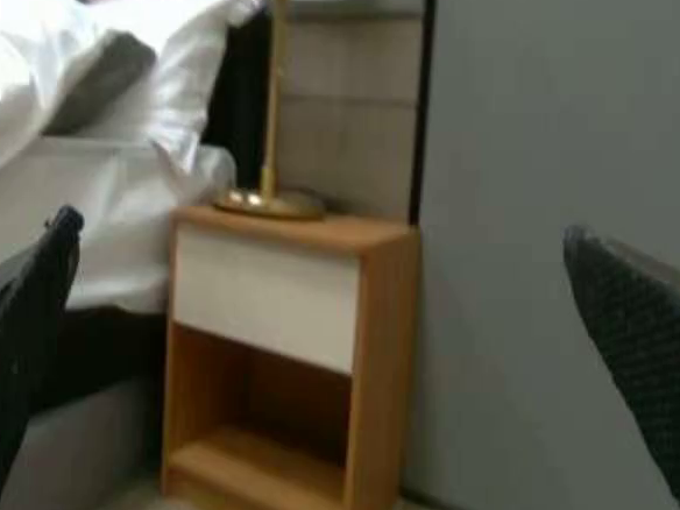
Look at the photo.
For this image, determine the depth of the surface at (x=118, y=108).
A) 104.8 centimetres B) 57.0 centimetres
A
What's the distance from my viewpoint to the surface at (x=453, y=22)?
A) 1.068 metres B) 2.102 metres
A
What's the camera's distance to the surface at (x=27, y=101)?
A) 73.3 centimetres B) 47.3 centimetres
A
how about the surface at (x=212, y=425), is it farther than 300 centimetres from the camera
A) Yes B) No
B
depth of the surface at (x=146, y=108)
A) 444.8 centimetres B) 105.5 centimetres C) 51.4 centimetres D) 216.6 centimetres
B
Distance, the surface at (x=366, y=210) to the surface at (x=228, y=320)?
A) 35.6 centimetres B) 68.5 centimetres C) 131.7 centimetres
A
